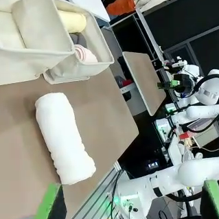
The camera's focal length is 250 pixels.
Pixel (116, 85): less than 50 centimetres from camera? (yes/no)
no
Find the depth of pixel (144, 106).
Approximately 208.2 centimetres.
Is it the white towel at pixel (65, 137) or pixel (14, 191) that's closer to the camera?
Pixel (14, 191) sits closer.
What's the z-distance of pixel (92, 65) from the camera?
About 69.6 centimetres.
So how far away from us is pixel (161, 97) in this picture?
Roughly 266.0 centimetres from the viewpoint.
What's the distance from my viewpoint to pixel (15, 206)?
Around 40.1 centimetres.
